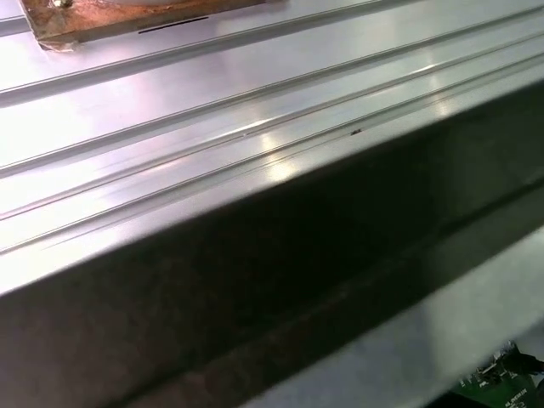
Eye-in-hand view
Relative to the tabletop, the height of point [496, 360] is 3 cm.
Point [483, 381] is 3 cm above the tabletop.
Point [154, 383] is 5 cm above the tabletop.
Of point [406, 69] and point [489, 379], point [406, 69] is lower.
